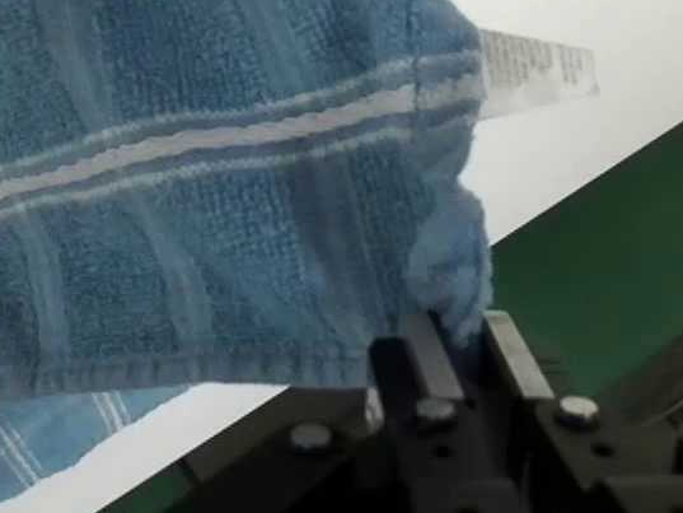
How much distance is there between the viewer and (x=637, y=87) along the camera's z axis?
2.103 ft

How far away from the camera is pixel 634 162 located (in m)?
1.185

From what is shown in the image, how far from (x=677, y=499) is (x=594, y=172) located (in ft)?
2.044

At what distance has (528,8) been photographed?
1.636 feet

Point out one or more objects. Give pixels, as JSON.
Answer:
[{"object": "blue towel", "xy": [79, 122]}]

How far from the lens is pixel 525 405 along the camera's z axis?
0.435ft

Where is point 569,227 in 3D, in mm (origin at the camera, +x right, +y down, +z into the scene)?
(289, -37, 1138)

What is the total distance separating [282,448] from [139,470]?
1.622 feet

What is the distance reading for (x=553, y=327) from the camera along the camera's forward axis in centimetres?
105.7

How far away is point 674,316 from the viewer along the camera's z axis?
1.096 meters

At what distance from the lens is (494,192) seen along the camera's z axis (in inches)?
24.45

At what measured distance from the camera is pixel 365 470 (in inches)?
4.72

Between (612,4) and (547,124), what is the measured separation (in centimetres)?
8.8

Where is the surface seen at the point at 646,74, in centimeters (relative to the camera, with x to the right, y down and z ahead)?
(21.6, -12.9, 63.7)
